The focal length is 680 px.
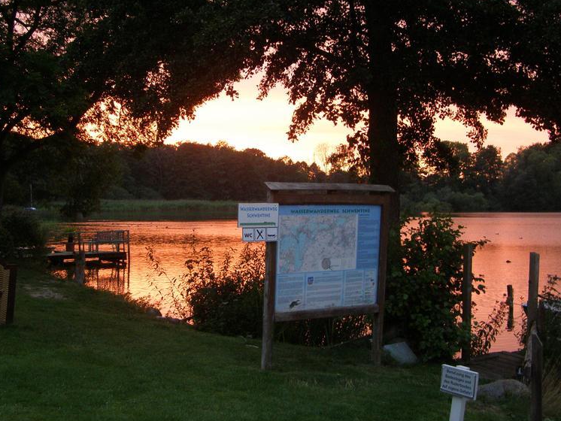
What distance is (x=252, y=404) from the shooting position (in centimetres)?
684

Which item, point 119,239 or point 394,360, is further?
point 119,239

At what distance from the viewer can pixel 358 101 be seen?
1667cm

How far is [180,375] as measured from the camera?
7880mm

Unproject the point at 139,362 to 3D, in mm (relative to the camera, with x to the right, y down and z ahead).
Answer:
(-1734, 1869, 8420)

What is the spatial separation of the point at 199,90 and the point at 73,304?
17.6 feet

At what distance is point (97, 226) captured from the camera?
56482 millimetres

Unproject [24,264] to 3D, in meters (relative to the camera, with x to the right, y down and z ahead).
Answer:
(-9.21, 1.93, 24.39)

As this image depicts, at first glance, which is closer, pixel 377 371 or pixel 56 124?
pixel 377 371

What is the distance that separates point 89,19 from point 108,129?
702 cm

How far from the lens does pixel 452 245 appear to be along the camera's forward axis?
11.4 metres

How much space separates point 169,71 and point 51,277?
32.8 feet

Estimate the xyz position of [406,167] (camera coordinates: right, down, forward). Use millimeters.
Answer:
(3332, -1149, 18192)

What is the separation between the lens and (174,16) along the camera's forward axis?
46.1 feet

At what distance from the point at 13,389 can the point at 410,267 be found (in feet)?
22.3

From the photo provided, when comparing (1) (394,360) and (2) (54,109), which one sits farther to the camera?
(2) (54,109)

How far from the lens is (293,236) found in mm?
8792

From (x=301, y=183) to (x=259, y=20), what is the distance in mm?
4517

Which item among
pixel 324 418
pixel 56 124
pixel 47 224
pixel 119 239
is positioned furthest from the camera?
pixel 47 224

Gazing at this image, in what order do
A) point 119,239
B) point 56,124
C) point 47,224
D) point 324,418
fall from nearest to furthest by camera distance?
point 324,418, point 56,124, point 119,239, point 47,224

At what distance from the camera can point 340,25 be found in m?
14.7

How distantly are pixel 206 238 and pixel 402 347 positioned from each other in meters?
32.9

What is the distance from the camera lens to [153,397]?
6733mm
